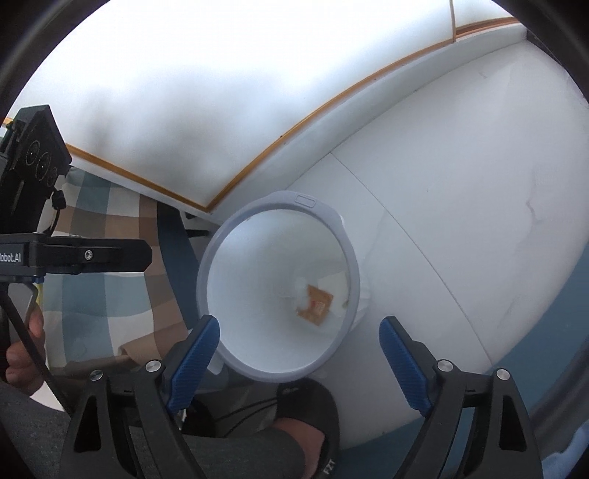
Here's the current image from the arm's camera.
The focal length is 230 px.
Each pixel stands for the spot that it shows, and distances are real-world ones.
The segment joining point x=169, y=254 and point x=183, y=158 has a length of 16 cm.
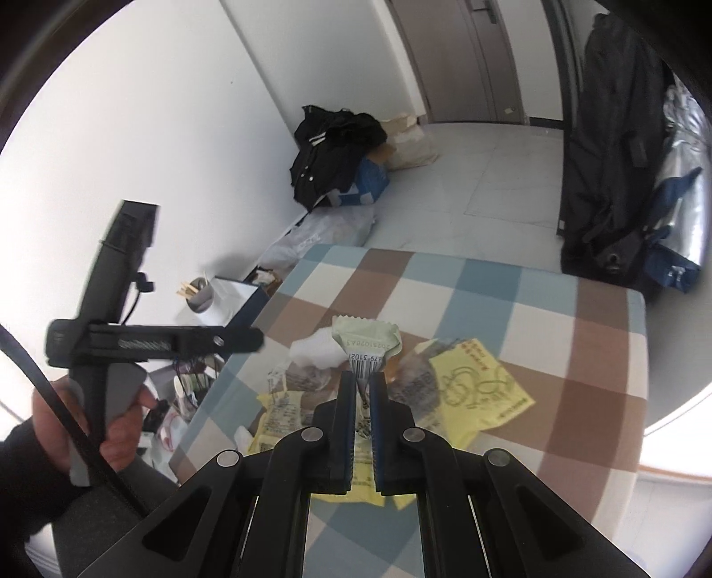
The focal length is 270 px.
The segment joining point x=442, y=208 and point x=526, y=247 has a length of 41 cm.
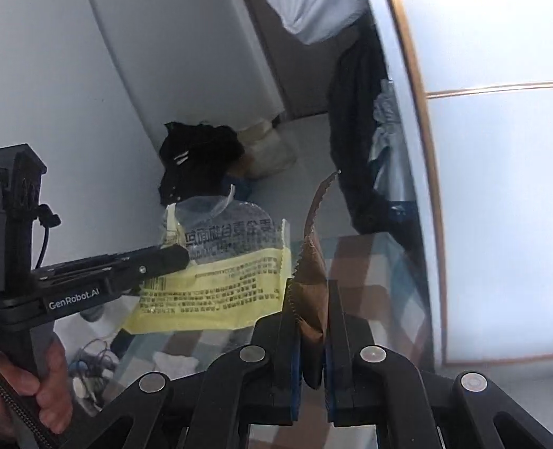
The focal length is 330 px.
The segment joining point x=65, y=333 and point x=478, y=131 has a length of 142 cm.
